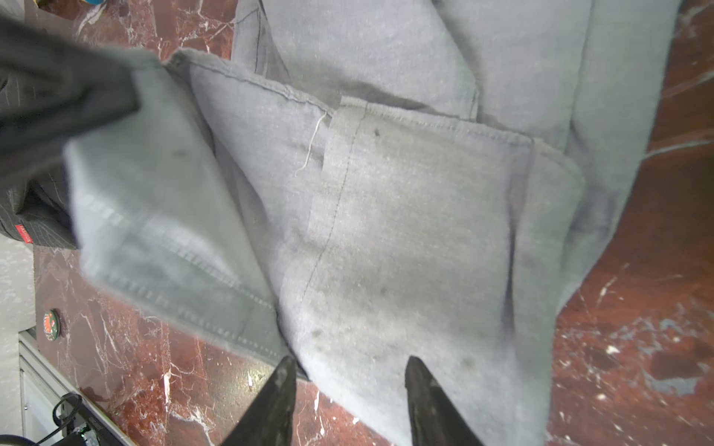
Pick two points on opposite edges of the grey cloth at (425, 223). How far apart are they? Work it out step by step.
Real span: about 22.2 cm
Endpoints: (76, 223), (616, 223)
Apparent span = 616 - 76 = 540 px
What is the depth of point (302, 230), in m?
0.139
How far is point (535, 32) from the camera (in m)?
0.123
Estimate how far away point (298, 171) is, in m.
0.137
